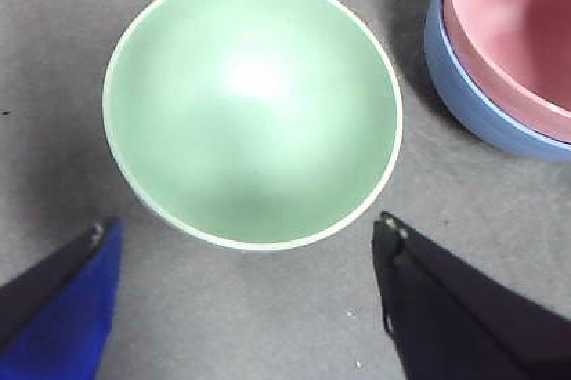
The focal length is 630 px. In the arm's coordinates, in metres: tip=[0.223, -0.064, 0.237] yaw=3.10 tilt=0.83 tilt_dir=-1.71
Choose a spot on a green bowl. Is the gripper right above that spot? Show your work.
Green bowl: at (253, 104)
Going straight down, the gripper lands at: (210, 363)
Error right in the picture ≈ 0.023 m
Error up in the picture ≈ 0.147 m
Picture right, in the arm's axes = (cos(yaw), sin(yaw)) = (cos(3.10), sin(3.10)) = (-0.999, 0.042)
Picture up, in the arm's axes = (-sin(yaw), cos(yaw)) = (-0.042, -0.999)
Move = error right * picture right + error up * picture up = 0.023 * (-0.999, 0.042) + 0.147 * (-0.042, -0.999) = (-0.029, -0.146) m
Goal = tip + move = (0.223, -0.064) + (-0.029, -0.146) = (0.194, -0.210) m
Distance to move = sqrt((-0.029)^2 + (-0.146)^2) = 0.149 m
Lined up (within 0.02 m)? 0.149 >= 0.02, so no
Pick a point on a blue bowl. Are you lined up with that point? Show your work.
Blue bowl: at (462, 94)
Going straight down, the gripper lands at: (210, 363)
Error right in the picture ≈ 0.132 m
Error up in the picture ≈ 0.131 m
Picture right, in the arm's axes = (cos(yaw), sin(yaw)) = (cos(3.10), sin(3.10)) = (-0.999, 0.042)
Picture up, in the arm's axes = (-sin(yaw), cos(yaw)) = (-0.042, -0.999)
Move = error right * picture right + error up * picture up = 0.132 * (-0.999, 0.042) + 0.131 * (-0.042, -0.999) = (-0.137, -0.125) m
Goal = tip + move = (0.223, -0.064) + (-0.137, -0.125) = (0.086, -0.189) m
Distance to move = sqrt((-0.137)^2 + (-0.125)^2) = 0.185 m
Lined up (within 0.02 m)? 0.185 >= 0.02, so no
